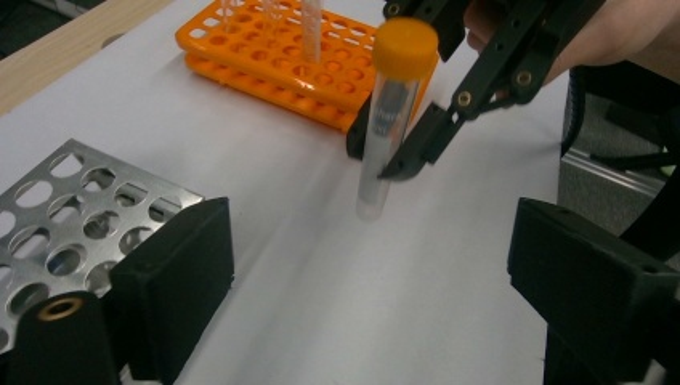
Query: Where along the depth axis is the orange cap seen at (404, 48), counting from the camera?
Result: 0.108 metres
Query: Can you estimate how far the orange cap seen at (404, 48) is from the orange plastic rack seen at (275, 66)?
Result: 0.247 metres
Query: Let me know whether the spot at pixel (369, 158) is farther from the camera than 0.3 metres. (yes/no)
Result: No
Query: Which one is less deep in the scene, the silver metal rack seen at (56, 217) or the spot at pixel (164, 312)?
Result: The spot at pixel (164, 312)
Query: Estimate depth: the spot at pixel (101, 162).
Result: 0.215 metres
